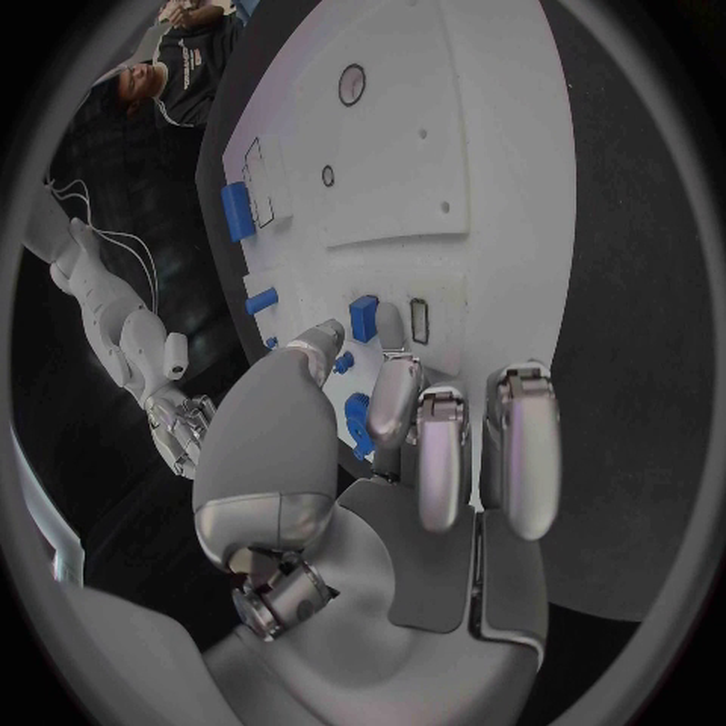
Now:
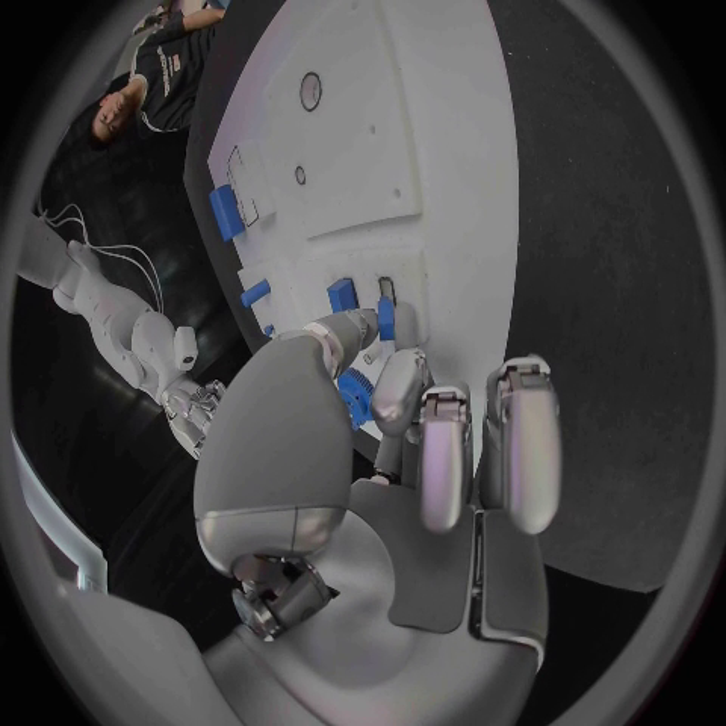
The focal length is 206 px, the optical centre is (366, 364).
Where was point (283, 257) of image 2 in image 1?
[296, 266]
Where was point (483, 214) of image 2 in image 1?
[535, 243]
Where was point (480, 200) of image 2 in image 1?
[533, 228]
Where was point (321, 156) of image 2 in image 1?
[356, 156]
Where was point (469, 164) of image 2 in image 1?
[525, 188]
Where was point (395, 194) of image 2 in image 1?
[443, 208]
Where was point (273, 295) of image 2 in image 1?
[280, 306]
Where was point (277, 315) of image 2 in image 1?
[283, 328]
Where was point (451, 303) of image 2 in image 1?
[490, 335]
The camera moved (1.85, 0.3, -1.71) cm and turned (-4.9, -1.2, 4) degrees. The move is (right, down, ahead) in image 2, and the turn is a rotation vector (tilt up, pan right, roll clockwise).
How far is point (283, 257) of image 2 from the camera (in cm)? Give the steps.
In image 1: (296, 266)
Lens distortion: too large to triangulate
Depth ≈ 20.9 cm
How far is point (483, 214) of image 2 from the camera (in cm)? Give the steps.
In image 1: (535, 243)
Lens distortion: too large to triangulate
Depth ≈ 7.9 cm
